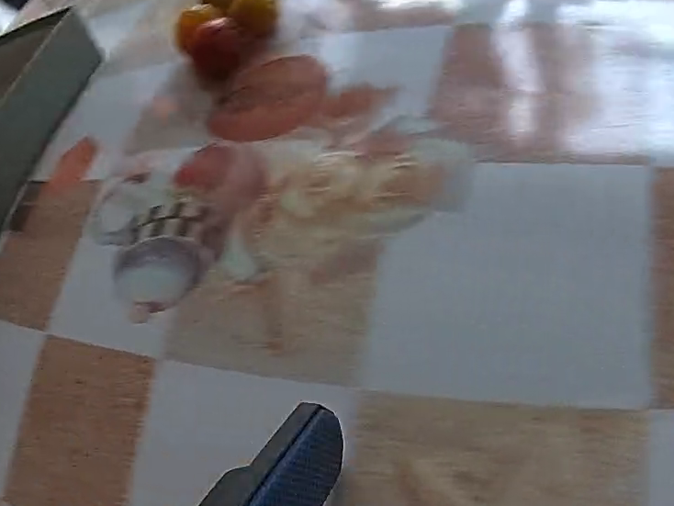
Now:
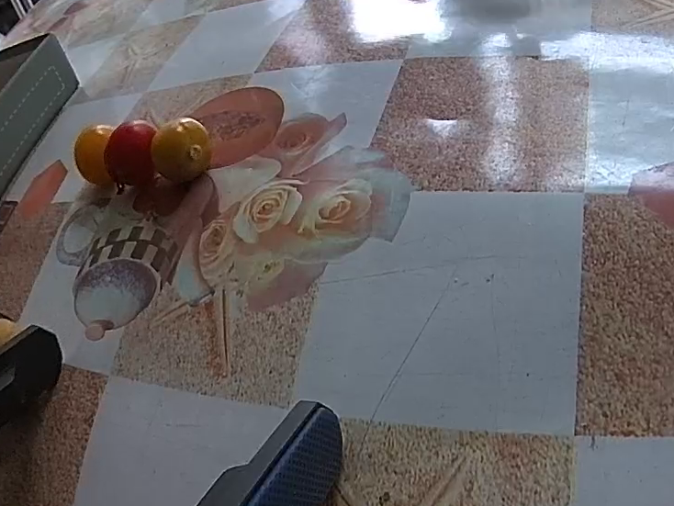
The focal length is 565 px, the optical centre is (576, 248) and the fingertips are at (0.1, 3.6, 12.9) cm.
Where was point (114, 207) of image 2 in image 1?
[153, 182]
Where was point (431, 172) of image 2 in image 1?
[490, 142]
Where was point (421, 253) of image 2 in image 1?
[487, 226]
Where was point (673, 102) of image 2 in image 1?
out of view
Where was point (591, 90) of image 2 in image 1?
[648, 60]
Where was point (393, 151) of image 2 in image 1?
[450, 121]
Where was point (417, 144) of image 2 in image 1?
[474, 113]
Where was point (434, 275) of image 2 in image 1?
[502, 248]
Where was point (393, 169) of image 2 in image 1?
[452, 139]
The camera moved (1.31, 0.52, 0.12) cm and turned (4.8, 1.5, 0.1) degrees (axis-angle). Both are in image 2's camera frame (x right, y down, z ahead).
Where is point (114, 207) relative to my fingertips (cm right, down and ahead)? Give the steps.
Match in image 1: (153, 182)
Lens distortion: too large to triangulate
Depth by eye: about 15.3 cm
Right of the camera: about -16.7 cm
Down from the camera: about -1.5 cm
Offset = (right, down, depth) - fingertips = (-16.7, -1.5, 15.3) - (0.1, 3.6, 12.9) = (-16.8, -5.1, 2.4) cm
If I closed now, would that point be between the fingertips? no
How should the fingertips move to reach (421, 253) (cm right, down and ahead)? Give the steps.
Match in image 1: (487, 226)
Lens distortion: small
Without the rotation = (487, 226) rotated by (-4.8, -1.5, -0.1) degrees = (472, 274)
Disparity in x = 472 - 421 = 51 px
Pixels from centre = 472 - 576 = -104 px
Depth = (focal length * move right - pixels from centre * move ahead) / disparity = (565 * 1.31 - (-104) * 0.12) / 51 = (740.15 - (-12.48)) / 51 = 752.63 / 51 = 14.8 cm
Right of the camera: about -4.2 cm
Down from the camera: about 0.1 cm
Offset = (right, down, depth) - fingertips = (-4.2, 0.1, 14.8) - (0.1, 3.6, 12.9) = (-4.3, -3.5, 1.9) cm
If I closed now, would that point be between the fingertips? no
